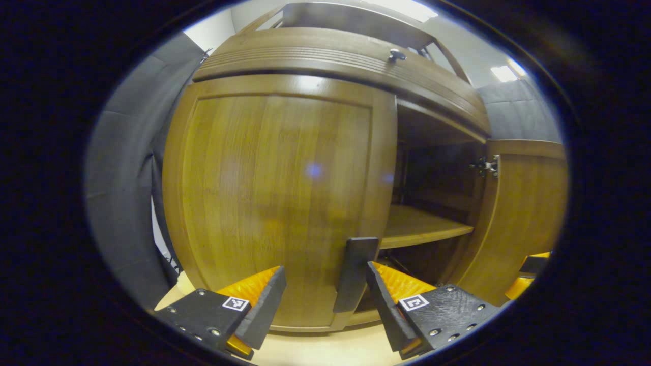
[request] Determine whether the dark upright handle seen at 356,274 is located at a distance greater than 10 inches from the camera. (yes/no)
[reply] No
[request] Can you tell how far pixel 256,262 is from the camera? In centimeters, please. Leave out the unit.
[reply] 16.2
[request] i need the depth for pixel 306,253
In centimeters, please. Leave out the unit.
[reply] 17.3
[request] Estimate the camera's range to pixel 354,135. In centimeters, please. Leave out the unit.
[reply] 16.7
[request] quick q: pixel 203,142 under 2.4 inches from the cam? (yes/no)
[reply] No
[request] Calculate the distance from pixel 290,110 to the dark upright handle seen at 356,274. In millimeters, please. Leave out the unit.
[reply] 224
